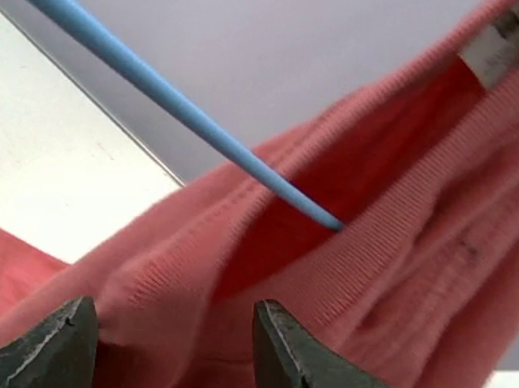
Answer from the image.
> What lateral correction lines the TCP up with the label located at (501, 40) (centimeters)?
7.8 cm right.
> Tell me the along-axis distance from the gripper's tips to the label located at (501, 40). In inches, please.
1.7 in.
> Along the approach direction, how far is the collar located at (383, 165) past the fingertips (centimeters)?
3.4 cm.
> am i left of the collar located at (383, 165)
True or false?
True.
